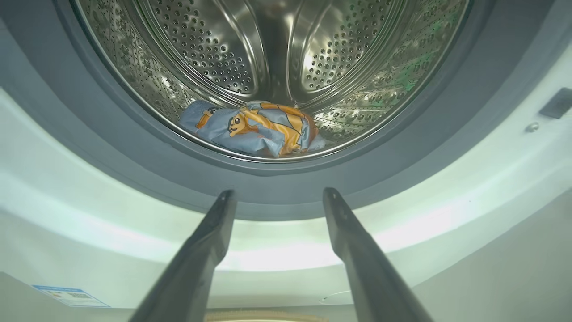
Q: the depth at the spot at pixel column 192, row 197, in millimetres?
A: 171 mm
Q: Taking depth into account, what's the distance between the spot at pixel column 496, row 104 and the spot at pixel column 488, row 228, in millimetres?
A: 154 mm
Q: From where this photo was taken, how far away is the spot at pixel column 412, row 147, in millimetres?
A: 192 mm
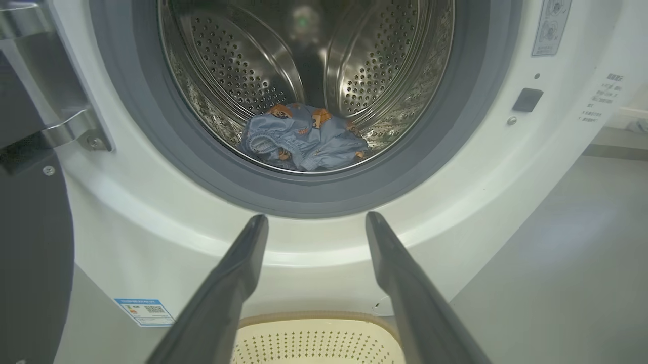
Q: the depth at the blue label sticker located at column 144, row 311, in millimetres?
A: 373 mm
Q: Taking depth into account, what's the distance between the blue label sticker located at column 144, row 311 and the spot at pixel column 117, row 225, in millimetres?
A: 211 mm
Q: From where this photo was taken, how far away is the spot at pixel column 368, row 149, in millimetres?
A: 359 mm
